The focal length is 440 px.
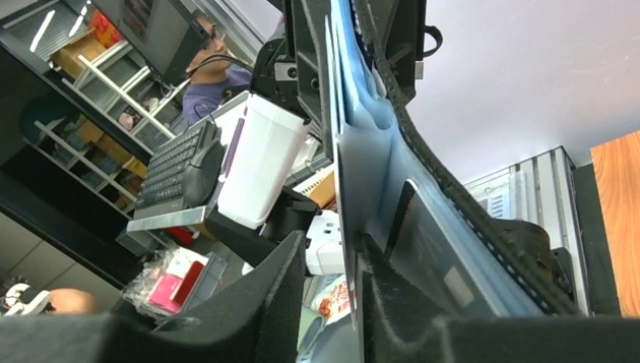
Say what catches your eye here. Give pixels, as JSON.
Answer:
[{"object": "dark card", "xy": [430, 249]}]

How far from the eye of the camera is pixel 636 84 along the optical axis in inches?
22.72

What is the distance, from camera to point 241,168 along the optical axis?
1.405 ft

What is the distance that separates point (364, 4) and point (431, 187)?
55 mm

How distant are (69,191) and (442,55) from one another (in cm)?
435.0

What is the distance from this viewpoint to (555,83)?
61.5 centimetres

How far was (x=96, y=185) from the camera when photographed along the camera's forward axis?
435.6cm

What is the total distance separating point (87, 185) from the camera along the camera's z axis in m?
4.309

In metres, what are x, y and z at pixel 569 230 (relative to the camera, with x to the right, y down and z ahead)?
(0.335, 0.065, 0.561)

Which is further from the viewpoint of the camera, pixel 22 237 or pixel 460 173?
pixel 22 237

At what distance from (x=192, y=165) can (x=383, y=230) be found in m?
0.499

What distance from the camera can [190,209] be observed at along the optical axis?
1.988ft

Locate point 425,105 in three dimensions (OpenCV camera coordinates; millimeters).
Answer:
(174, -125, 708)

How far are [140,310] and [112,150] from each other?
163.5cm

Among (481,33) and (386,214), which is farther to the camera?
(481,33)

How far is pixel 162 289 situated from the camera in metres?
3.529

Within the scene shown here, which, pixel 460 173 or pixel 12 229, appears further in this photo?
pixel 12 229

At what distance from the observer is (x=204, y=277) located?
369.8 centimetres
